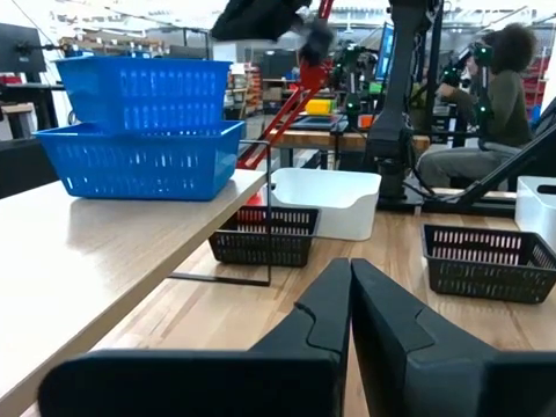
Image question: is the black bin located at (x=489, y=264) up or down from the blue basket located at (x=173, y=166)? down
Taking the black bin located at (x=489, y=264) as the fixed target, in which direction, right or left, must the blue basket located at (x=173, y=166) travel within the frame? right
